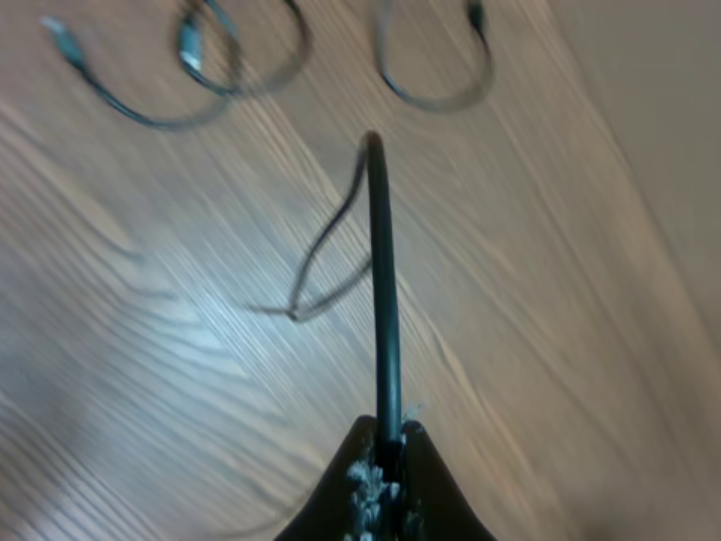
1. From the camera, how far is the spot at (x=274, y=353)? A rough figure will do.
About 41 centimeters from the camera.
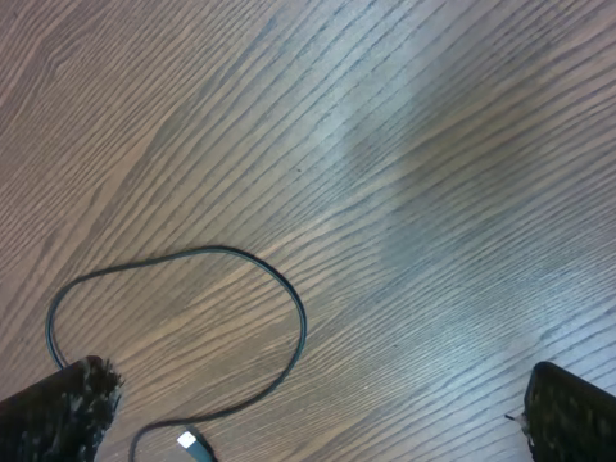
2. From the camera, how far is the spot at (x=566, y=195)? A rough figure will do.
About 26 centimeters from the camera.
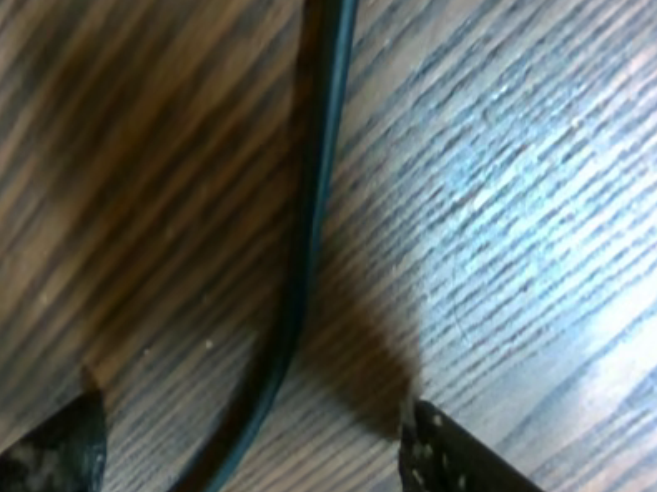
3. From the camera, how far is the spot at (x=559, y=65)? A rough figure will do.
About 7 centimeters from the camera.
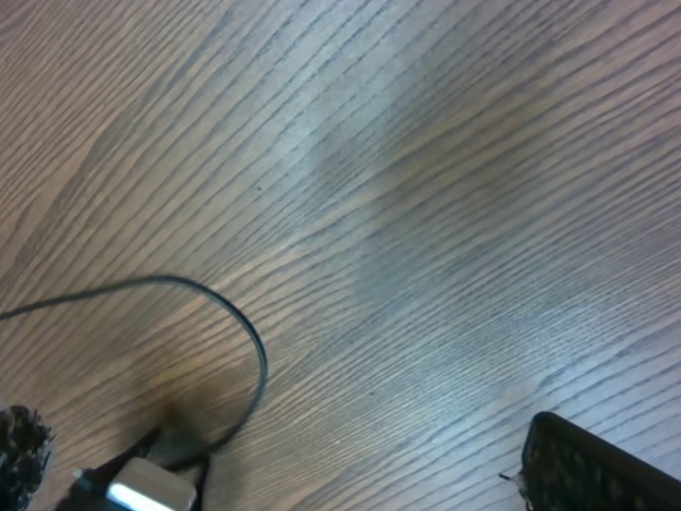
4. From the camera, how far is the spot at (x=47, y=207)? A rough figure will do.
About 31 centimeters from the camera.
